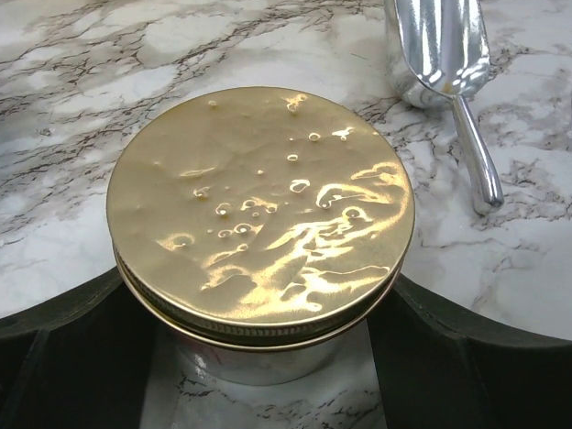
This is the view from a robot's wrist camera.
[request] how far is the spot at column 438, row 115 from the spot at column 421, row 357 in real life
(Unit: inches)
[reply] 7.2 in.
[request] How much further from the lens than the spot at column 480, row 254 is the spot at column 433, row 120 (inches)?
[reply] 2.1 in.
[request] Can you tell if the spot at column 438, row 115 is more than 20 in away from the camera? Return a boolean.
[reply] False
